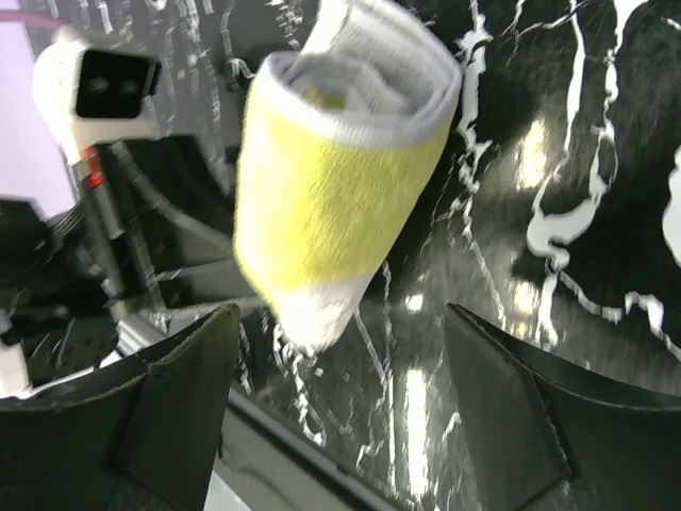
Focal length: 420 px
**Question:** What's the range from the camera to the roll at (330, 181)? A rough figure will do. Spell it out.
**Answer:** thirteen centimetres

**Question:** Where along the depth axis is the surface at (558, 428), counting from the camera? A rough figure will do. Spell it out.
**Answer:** seven centimetres

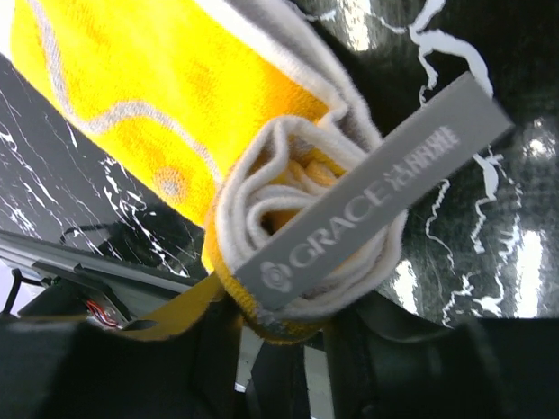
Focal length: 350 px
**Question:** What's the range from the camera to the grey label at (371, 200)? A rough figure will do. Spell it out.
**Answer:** nine centimetres

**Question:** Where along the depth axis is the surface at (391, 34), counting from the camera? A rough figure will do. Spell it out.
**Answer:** ten centimetres

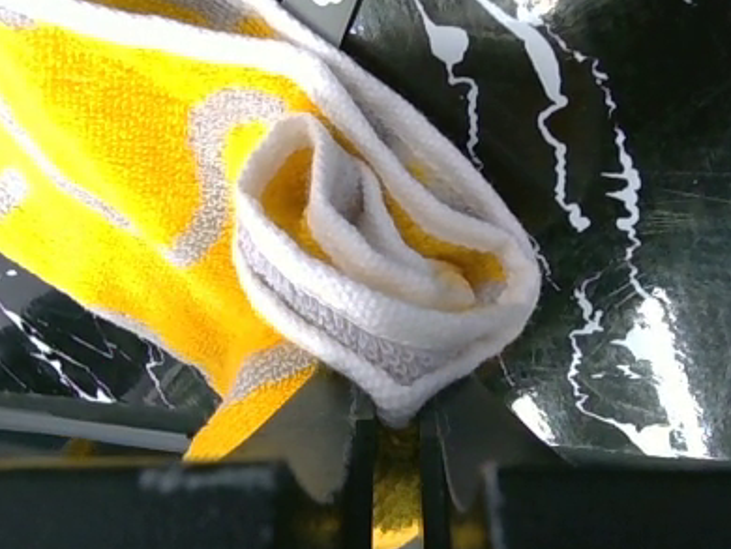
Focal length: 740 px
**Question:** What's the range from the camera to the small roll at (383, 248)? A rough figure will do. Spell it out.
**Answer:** twelve centimetres

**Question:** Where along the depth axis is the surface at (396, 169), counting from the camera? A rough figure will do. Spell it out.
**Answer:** twelve centimetres

